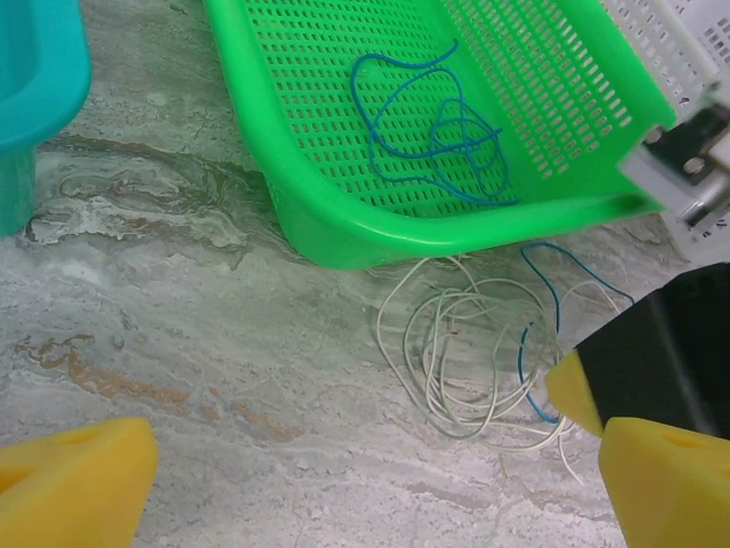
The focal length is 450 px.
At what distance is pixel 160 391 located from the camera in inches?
7.65

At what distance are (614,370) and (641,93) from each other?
199 mm

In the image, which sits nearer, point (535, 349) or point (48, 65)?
point (48, 65)

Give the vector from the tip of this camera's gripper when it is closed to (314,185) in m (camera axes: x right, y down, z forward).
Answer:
(-0.020, -0.065, 0.058)

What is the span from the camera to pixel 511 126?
34.4 centimetres

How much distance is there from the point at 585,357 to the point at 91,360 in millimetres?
204

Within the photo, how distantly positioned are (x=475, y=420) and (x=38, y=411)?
203 millimetres

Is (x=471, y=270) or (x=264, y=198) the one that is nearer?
(x=264, y=198)

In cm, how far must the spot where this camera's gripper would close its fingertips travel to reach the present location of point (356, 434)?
13.2

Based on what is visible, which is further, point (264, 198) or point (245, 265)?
point (264, 198)

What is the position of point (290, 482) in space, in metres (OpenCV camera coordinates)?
(-0.036, 0.092, 0.198)

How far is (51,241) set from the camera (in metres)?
0.204

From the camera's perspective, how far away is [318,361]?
22.6 cm

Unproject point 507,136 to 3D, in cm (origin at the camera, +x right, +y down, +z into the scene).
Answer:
(10.6, -10.7, 34.6)

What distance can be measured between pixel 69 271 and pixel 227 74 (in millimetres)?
119

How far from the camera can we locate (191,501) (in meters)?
0.181

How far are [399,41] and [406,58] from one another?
0.019 meters

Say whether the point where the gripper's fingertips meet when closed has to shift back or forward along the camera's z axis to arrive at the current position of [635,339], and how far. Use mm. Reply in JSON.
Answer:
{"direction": "forward", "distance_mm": 66}

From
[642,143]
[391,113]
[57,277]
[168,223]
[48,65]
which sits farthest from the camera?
[391,113]

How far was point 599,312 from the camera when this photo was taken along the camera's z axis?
31.6 centimetres

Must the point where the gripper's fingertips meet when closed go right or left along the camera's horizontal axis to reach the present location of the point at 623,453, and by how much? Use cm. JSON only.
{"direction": "right", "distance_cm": 4.8}

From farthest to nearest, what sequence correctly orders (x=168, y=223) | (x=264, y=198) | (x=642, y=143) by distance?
(x=264, y=198) > (x=168, y=223) > (x=642, y=143)

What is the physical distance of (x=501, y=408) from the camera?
0.832 ft

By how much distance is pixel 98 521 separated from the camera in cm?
7.7

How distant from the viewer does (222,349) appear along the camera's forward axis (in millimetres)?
212

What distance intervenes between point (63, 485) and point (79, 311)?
0.153 m

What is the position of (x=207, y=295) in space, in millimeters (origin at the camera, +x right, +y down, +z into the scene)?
(-80, 10, 220)
